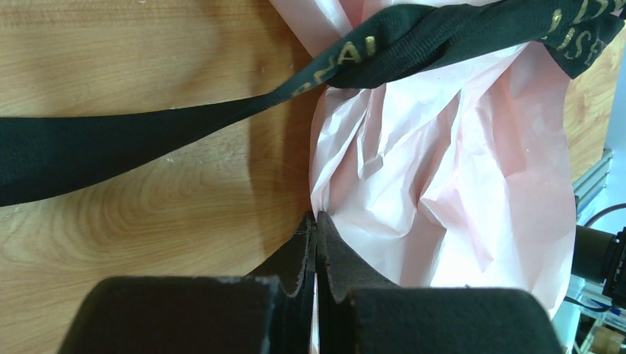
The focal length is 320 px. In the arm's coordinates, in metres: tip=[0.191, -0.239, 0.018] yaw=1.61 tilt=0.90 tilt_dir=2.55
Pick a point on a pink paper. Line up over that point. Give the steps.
Pink paper: pixel (442, 184)
Where the gripper would land: (298, 209)
Error right in the image ≈ 0.058 m
Error up in the image ≈ 0.014 m
Image right, in the arm's axes = (cos(yaw), sin(yaw)) = (cos(1.61), sin(1.61)) = (-0.039, 0.999)
Image up, in the arm's axes = (-sin(yaw), cos(yaw)) = (-0.999, -0.039)
Move = error right × image right + error up × image up = 0.058 × (-0.039, 0.999) + 0.014 × (-0.999, -0.039) = (-0.016, 0.057) m
New position = tip + move = (0.191, -0.239) + (-0.016, 0.057) = (0.175, -0.182) m
Distance to move = √((-0.016)² + 0.057²) = 0.059 m
Lined up to begin with (within 0.02 m)? 0.059 ≥ 0.02, so no
